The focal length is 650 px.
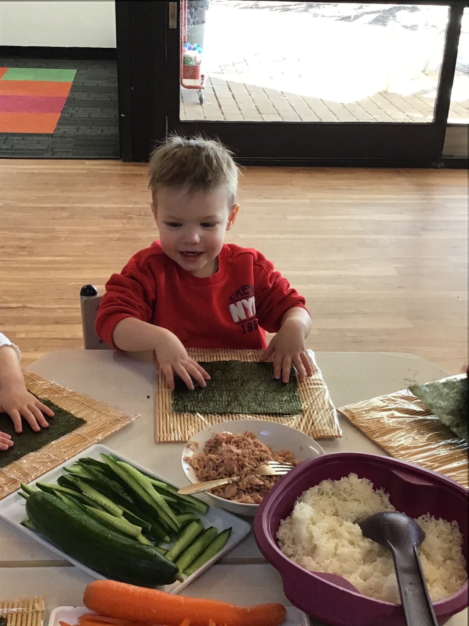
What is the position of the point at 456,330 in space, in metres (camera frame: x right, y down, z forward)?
(0.25, 0.02, 0.72)

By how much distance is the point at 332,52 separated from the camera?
4090mm

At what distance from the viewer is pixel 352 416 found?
1.01 m

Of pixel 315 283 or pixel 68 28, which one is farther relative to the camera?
pixel 68 28

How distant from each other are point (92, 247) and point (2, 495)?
7.75 feet

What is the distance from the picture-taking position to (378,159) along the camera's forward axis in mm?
4297

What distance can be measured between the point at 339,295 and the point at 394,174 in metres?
1.71

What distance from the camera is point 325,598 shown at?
607 millimetres

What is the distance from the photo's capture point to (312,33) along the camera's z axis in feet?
13.2

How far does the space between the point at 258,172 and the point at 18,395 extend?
3.34m

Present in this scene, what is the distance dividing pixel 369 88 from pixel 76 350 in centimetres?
357

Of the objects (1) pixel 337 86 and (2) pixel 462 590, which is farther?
(1) pixel 337 86

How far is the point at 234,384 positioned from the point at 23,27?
6.20 m

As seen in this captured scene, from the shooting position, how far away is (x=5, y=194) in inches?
143

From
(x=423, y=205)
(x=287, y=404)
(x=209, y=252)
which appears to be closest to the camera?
(x=287, y=404)

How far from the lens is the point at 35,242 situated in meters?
3.13

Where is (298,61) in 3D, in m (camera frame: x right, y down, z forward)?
(0.40, -1.58, 4.11)

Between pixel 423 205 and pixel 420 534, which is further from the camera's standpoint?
pixel 423 205

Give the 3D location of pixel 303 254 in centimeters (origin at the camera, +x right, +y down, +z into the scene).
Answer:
(33, -28, 312)

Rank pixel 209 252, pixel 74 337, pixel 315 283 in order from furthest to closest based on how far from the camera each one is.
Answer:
1. pixel 315 283
2. pixel 74 337
3. pixel 209 252

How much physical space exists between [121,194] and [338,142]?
4.87 feet

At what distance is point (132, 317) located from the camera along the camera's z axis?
48.2 inches

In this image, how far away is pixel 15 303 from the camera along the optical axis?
2631mm
